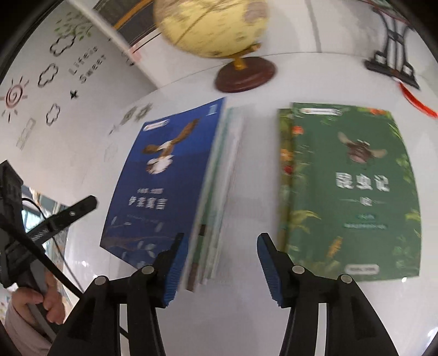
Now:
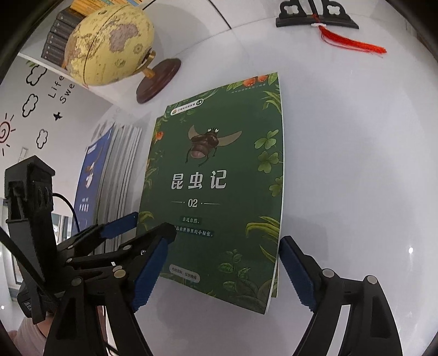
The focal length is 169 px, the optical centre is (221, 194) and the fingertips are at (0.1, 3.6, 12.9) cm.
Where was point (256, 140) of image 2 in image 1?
[396, 159]
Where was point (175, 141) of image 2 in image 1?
[325, 141]
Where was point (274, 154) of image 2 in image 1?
[410, 171]
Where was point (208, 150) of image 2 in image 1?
[365, 157]
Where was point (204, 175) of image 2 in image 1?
[370, 178]
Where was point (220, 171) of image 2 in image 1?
[381, 177]
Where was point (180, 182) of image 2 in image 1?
[350, 182]
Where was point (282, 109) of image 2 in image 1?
[403, 142]
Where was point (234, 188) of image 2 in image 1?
[395, 191]
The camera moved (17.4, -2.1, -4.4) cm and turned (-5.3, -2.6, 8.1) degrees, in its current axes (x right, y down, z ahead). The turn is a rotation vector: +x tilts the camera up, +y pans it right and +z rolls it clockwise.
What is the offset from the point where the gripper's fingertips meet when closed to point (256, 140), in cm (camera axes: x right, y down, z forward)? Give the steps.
In image 1: (396, 159)
Lens distortion: too large to triangulate
Estimated depth ~ 13.9 cm
Right of the camera ~ 3.1 cm
Down from the camera ~ -4.6 cm
Offset = (right, down, depth) - fingertips = (3.1, -4.6, 13.9) - (0.1, 3.6, 12.9) = (3.0, -8.2, 1.0) cm
Would closing now pinch that exact spot? no
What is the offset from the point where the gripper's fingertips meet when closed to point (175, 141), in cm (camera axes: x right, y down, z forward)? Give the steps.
In image 1: (325, 141)
Lens distortion: too large to triangulate
Estimated depth ~ 19.6 cm
Right of the camera ~ -5.6 cm
Down from the camera ~ -6.4 cm
Offset = (right, down, depth) - fingertips = (-5.6, -6.4, 19.6) - (0.1, 3.6, 12.9) = (-5.7, -10.0, 6.7) cm
Would closing now pinch that exact spot? no
